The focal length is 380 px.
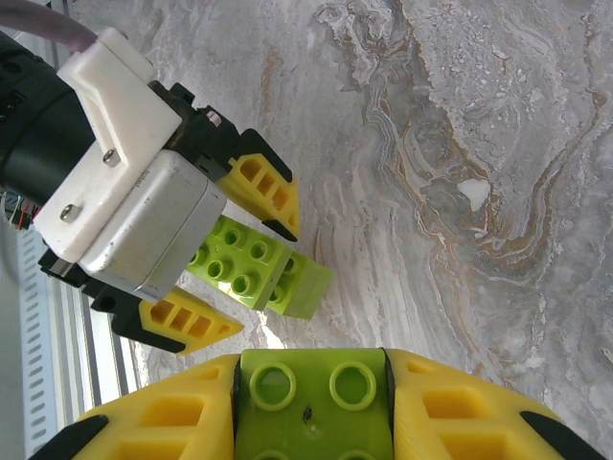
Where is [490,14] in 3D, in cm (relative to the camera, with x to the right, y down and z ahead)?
(13.4, -15.8, 27.1)

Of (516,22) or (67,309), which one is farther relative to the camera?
(67,309)

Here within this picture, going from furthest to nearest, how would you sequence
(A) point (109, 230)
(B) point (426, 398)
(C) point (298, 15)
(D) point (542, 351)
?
(C) point (298, 15)
(D) point (542, 351)
(A) point (109, 230)
(B) point (426, 398)

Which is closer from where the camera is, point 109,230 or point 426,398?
point 426,398

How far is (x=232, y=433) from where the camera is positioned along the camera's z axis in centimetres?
7.2

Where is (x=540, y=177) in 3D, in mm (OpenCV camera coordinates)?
(143, -32, 228)

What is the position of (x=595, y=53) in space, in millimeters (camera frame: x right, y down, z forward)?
(183, -113, 236)

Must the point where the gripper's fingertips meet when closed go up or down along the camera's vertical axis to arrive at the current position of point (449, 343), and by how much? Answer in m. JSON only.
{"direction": "down", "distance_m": 0.032}

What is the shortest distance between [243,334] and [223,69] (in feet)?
0.830

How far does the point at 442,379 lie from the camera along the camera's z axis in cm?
7.4

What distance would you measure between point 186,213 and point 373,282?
14.6cm

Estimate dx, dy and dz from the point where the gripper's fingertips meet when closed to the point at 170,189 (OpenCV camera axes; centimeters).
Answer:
(-5.1, -5.0, 4.2)

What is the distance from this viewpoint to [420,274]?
239 mm

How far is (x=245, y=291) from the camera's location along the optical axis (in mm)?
178

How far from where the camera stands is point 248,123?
13.05 inches

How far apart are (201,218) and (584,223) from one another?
21.0 cm

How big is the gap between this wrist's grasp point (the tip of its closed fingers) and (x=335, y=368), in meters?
0.018

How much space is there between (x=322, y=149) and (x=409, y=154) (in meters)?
0.068

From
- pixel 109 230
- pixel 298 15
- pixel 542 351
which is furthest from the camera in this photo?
pixel 298 15

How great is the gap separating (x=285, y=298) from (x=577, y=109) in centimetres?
21.3

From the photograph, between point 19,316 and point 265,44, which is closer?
point 265,44

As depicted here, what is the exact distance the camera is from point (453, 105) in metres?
0.263

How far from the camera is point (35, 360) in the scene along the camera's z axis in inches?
13.80

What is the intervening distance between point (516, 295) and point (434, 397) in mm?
174

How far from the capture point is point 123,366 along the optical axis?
1.014 ft

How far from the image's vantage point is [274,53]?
0.344m

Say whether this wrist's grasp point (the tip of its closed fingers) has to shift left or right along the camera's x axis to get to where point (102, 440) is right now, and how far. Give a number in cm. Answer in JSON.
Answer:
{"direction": "left", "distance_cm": 3.3}
